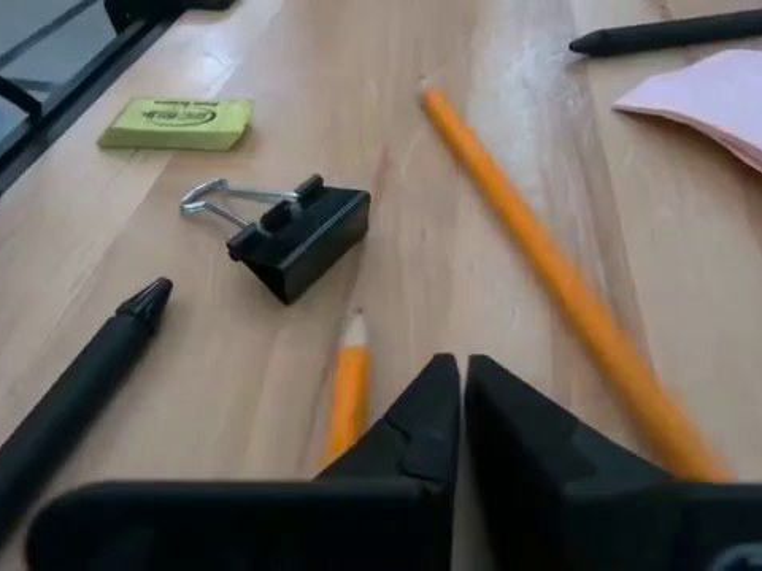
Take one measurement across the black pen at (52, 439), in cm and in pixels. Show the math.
Real size ≈ 1.1 cm
Edges: (26, 417), (67, 452)
Apparent size = √((67 - 26)² + (452 - 417)²) = 54 px
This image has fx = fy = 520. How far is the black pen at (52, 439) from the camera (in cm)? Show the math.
Distance from the camera = focal length × real size / apparent size = 520 × 1.1 / 54 = 10.6 cm
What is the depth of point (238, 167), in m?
0.16
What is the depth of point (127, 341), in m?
0.11
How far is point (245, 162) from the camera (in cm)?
16.5
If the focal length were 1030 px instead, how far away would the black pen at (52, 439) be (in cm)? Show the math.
Distance from the camera = focal length × real size / apparent size = 1030 × 1.1 / 54 = 21.0 cm
